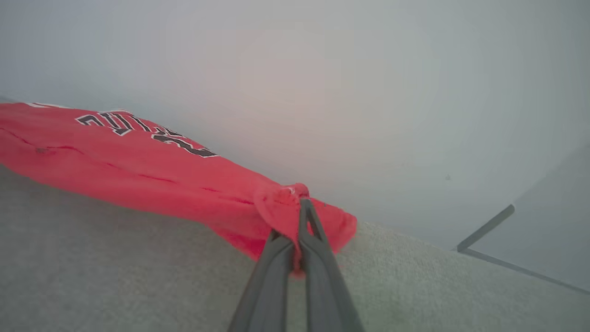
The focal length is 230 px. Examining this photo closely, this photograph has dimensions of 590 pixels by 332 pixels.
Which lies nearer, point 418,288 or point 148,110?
point 418,288

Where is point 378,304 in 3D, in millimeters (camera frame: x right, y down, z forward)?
(64, 105, 168)

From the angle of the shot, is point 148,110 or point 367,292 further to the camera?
point 148,110

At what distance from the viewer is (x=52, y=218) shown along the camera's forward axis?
0.576ft

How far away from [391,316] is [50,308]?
0.23 meters

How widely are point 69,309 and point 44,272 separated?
1.46 inches

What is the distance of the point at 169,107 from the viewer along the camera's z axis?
372 millimetres

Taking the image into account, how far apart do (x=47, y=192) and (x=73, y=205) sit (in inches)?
1.33

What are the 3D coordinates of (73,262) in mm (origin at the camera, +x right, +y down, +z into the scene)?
(-156, 70, 154)

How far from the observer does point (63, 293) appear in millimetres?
138

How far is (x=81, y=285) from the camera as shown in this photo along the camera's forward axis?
14.4cm

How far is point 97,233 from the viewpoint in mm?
173

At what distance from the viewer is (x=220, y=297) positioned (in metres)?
0.15

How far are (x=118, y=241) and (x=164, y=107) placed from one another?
266 millimetres

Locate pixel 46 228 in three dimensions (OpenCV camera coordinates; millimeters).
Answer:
(-194, 51, 168)

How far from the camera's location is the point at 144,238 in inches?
6.96

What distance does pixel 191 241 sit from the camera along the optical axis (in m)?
0.18

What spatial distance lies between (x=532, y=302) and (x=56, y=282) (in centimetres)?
38.3

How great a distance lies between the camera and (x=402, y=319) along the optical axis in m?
0.16

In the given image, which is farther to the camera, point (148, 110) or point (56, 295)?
point (148, 110)

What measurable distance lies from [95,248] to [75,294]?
0.03 meters
